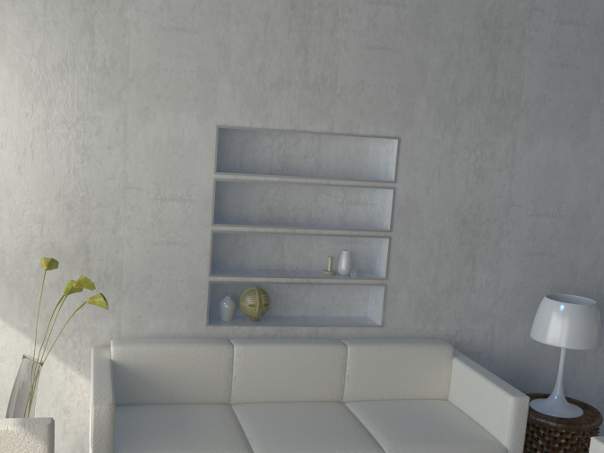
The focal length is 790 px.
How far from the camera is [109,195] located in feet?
12.2

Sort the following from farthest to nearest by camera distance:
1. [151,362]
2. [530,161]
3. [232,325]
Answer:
[530,161]
[232,325]
[151,362]

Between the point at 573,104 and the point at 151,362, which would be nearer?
the point at 151,362

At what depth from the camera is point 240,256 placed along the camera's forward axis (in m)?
4.14

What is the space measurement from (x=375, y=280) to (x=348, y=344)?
15.6 inches

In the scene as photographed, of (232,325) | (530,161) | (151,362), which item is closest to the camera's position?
(151,362)

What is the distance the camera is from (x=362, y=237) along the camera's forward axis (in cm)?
407

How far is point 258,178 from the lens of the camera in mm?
3891

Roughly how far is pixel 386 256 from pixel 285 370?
0.81 m

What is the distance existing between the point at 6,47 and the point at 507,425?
2.77 m

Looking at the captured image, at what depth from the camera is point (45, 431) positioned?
2772 millimetres

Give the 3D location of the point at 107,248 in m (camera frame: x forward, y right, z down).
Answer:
(3.75, -0.92, 0.10)

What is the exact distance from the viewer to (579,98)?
14.0 feet

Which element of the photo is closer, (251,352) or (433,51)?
(251,352)

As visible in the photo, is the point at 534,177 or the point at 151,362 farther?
the point at 534,177

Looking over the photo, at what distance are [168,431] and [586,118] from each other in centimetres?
271

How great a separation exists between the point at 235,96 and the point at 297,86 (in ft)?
1.01

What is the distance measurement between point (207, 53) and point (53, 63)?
70cm

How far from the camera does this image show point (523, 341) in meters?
4.40

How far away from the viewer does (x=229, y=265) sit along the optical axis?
4.13 m

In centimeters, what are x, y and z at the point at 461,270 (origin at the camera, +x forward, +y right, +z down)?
(424, 84, 23)

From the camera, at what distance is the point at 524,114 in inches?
165

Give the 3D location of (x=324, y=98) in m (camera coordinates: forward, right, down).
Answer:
(3.92, 0.11, -0.62)
